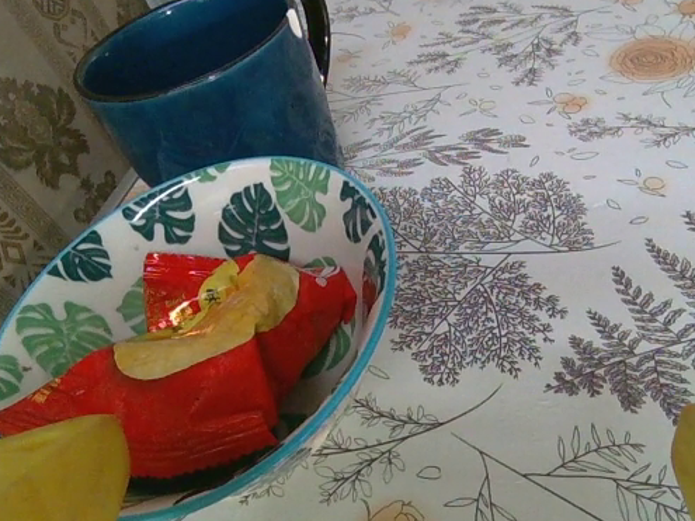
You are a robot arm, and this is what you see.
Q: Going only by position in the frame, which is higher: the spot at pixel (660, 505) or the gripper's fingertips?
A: the gripper's fingertips
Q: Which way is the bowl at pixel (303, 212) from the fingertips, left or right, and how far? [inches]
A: 1.2 in to the left
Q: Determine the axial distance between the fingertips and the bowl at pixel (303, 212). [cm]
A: 10.6 cm
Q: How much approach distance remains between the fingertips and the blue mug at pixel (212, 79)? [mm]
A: 114 mm
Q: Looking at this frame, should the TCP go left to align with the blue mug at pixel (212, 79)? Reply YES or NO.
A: YES
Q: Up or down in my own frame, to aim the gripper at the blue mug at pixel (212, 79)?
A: up
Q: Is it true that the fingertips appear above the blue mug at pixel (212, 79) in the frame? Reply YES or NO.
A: NO
